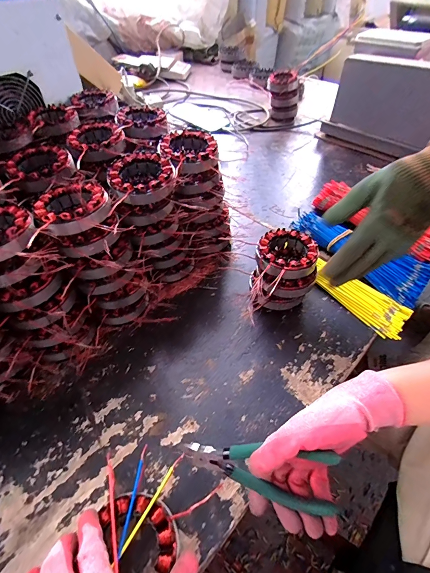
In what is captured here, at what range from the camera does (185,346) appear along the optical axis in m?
0.452

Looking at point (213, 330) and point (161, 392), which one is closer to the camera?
point (161, 392)

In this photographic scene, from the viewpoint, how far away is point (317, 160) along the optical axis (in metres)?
0.825

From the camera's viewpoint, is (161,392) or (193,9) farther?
(193,9)

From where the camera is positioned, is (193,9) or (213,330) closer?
(213,330)

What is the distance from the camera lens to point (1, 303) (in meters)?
0.354

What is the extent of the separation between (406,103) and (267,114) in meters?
0.390

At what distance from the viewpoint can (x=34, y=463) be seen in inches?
13.77

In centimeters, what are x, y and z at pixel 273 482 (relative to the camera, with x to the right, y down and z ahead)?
(5.8, 19.5, 31.0)

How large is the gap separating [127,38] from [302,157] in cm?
111.5

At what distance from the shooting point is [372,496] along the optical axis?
793 mm

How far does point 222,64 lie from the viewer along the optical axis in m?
1.302

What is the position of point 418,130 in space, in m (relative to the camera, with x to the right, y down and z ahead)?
(0.534, -0.411, 0.820)

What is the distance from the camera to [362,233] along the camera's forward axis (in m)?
0.383

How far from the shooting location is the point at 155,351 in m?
0.444

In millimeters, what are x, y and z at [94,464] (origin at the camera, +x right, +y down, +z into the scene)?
(-134, 198, 348)

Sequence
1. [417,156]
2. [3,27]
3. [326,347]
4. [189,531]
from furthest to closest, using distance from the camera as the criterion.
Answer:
[3,27]
[326,347]
[417,156]
[189,531]

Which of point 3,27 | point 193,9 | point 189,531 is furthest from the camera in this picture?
point 193,9

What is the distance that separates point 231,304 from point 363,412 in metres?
0.261

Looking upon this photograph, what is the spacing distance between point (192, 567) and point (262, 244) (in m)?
0.368

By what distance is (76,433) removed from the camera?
0.371 m

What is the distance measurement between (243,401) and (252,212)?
1.316 ft

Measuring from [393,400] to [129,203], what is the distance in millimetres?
365
